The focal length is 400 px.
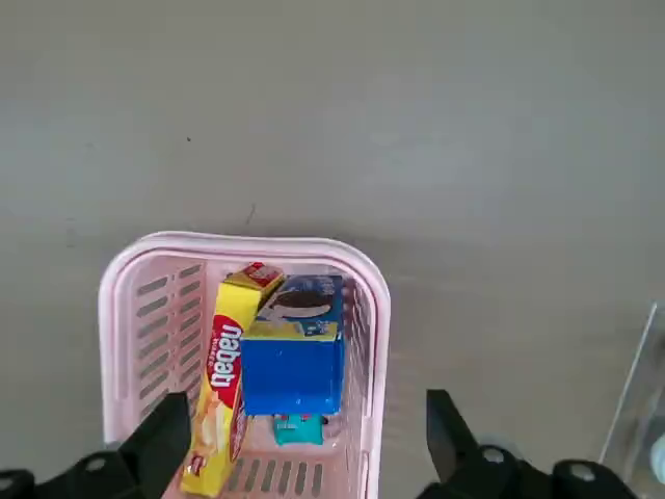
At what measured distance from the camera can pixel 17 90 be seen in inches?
15.96

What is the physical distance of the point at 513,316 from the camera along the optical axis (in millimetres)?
418

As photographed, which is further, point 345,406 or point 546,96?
point 345,406

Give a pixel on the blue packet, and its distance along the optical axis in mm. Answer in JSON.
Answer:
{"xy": [292, 372], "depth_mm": 250}

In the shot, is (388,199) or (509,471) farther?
(388,199)

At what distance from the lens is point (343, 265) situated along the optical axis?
26.2 cm

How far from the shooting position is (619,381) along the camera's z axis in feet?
1.383

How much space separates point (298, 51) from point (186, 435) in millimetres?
359

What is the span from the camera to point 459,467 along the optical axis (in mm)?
93

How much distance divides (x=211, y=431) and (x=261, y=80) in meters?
0.329

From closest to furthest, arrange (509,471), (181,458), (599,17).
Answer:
(509,471), (181,458), (599,17)

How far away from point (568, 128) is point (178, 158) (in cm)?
38.9

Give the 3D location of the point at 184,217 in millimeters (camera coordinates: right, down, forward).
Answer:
(-155, -35, 417)

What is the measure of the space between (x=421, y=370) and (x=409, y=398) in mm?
34

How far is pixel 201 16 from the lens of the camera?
388 millimetres

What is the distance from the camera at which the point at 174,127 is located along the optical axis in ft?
1.327

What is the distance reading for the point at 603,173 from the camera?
39.3 centimetres

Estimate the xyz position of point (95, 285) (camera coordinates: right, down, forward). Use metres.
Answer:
(-0.258, 0.037, 0.433)
